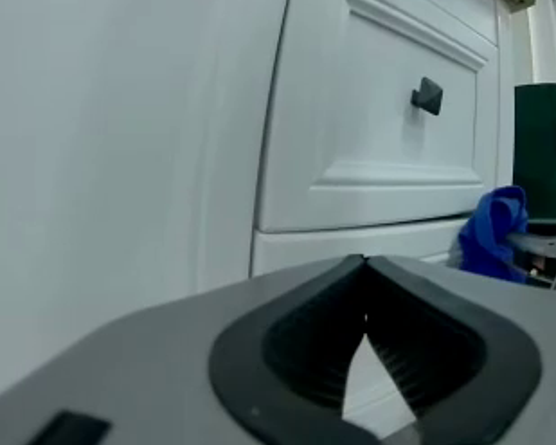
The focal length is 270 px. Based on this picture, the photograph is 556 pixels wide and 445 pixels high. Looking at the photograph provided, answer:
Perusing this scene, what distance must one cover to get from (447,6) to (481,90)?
0.373 ft

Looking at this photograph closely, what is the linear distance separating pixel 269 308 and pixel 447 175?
0.242 metres

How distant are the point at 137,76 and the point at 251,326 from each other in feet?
0.482

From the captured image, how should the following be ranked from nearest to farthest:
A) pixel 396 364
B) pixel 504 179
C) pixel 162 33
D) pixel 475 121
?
pixel 396 364 → pixel 162 33 → pixel 475 121 → pixel 504 179

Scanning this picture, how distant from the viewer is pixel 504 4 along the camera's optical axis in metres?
0.214

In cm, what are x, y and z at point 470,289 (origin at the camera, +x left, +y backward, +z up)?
(-5.9, -7.6, -2.6)

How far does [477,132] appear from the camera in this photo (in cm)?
24.7

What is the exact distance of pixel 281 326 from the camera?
77 mm

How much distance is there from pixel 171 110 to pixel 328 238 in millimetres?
136

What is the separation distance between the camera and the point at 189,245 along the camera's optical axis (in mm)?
178

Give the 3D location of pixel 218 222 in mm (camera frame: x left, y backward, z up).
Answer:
(37, -179, -1)

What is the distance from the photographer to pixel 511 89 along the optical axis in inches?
9.92

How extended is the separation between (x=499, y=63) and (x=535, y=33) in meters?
2.282

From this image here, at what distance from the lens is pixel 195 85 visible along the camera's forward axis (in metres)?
0.153

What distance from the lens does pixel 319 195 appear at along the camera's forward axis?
0.195 meters

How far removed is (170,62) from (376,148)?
0.165 m

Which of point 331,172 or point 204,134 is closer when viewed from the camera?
point 204,134

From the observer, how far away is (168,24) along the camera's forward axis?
13.8cm

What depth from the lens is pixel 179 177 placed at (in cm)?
16.6

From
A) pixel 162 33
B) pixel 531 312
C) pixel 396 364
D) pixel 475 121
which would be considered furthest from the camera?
pixel 475 121

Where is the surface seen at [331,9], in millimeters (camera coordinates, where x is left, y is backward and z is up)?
(-32, -157, 155)

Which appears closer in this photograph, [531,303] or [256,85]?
[531,303]

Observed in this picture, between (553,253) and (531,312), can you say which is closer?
(531,312)
